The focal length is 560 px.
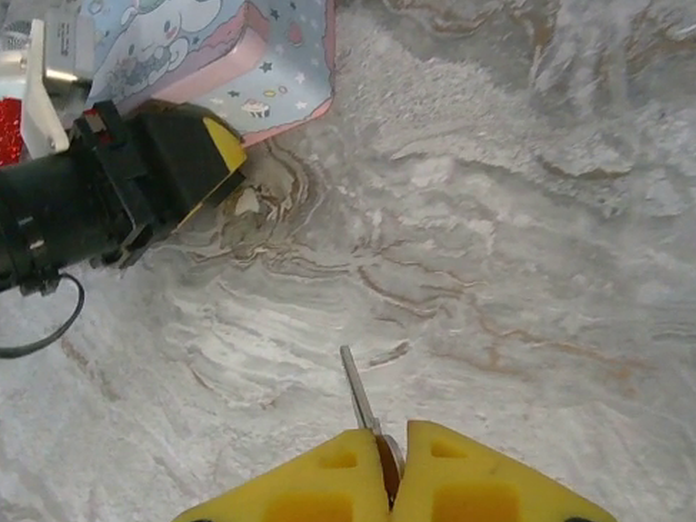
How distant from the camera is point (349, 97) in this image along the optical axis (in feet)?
1.062

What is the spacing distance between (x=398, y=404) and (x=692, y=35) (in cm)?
20.0

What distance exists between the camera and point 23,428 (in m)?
0.461

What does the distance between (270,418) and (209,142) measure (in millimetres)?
157

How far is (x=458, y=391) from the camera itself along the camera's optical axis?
0.240 m

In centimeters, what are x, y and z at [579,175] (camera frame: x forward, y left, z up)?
(22.9, -9.8, 3.6)

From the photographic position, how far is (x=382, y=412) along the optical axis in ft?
0.858

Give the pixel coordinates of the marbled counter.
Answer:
(610, 189)

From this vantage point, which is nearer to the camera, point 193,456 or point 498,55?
point 498,55

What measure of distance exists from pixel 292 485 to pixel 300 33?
28.4cm

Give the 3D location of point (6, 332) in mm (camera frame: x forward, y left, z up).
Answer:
(523, 308, -64)

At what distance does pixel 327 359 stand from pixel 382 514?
0.737 feet

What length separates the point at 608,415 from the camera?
7.93 inches

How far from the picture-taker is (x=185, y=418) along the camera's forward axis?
0.345 meters

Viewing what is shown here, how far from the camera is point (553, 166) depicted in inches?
9.32

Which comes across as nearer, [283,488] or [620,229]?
[283,488]

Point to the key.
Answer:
[358, 396]

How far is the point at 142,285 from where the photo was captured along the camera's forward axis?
0.407 m

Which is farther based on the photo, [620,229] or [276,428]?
[276,428]
